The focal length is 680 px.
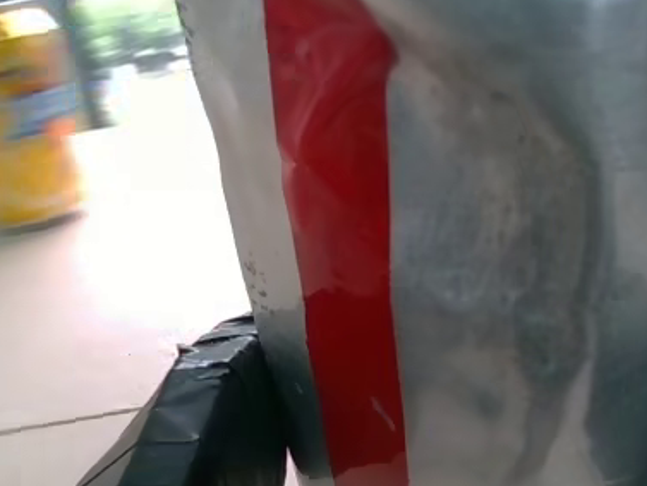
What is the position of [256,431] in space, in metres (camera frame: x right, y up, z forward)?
(-0.007, -0.021, 0.076)

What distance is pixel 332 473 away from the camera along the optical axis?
0.076 meters

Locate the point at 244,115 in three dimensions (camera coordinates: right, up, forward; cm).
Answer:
(-0.7, 1.1, 6.2)

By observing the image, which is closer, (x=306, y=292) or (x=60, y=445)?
(x=306, y=292)

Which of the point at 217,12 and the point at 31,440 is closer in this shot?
the point at 217,12

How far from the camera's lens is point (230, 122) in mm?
63

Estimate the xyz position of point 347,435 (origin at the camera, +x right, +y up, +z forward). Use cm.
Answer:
(0.3, -2.0, 7.1)

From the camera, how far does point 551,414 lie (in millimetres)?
62

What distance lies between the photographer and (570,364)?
0.197 ft

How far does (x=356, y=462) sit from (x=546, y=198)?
36mm

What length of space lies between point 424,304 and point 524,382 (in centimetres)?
1.2

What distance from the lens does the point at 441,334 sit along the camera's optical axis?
6.0 cm

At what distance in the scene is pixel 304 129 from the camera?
5.9 cm

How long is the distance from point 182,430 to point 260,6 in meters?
0.040

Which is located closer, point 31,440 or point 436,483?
point 436,483

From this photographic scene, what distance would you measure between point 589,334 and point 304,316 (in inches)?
1.07

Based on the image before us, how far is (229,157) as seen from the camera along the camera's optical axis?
6.6cm

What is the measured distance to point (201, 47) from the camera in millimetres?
64

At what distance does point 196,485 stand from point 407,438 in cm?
2.1

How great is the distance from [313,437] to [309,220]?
28mm

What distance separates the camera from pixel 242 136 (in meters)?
0.063
